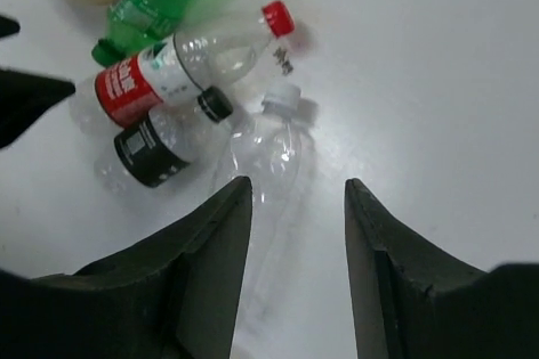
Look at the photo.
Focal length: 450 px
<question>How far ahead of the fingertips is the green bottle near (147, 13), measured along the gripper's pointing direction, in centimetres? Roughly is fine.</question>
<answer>29</answer>
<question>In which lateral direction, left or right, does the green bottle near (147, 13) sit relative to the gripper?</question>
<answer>left</answer>
